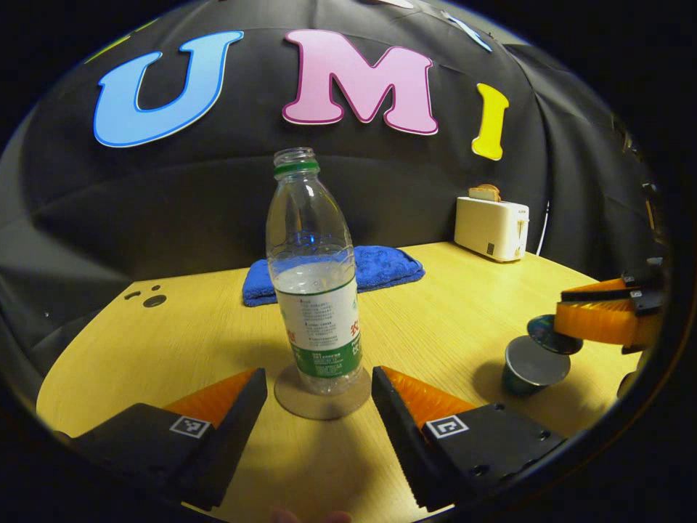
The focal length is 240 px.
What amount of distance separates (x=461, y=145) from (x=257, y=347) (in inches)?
27.28

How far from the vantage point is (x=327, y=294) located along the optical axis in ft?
0.466

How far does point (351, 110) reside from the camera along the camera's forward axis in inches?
14.72

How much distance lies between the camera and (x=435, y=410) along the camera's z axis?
0.275 feet

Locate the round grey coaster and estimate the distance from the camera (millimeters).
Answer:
[321,402], 174 millimeters

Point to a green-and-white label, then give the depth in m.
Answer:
[322, 325], 0.148 m

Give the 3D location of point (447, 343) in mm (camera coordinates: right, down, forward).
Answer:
(127, 115, 260)

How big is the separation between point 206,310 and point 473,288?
479 mm

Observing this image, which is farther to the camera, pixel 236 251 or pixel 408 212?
pixel 408 212

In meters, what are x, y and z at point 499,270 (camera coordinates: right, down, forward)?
(0.363, 0.022, 0.478)

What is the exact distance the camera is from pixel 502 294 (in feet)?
1.223

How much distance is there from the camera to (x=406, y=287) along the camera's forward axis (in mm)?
413

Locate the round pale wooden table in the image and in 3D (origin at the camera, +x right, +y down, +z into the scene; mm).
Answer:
(458, 319), at (164, 94, 311)

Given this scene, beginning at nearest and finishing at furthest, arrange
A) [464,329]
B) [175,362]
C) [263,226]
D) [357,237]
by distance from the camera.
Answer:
[175,362], [464,329], [263,226], [357,237]

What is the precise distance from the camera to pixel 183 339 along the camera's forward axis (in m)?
0.252

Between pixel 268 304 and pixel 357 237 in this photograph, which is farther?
pixel 357 237

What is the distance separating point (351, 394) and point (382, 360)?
67 millimetres

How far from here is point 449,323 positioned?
302mm

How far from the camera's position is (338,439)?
14.0 cm

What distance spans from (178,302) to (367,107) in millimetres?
561
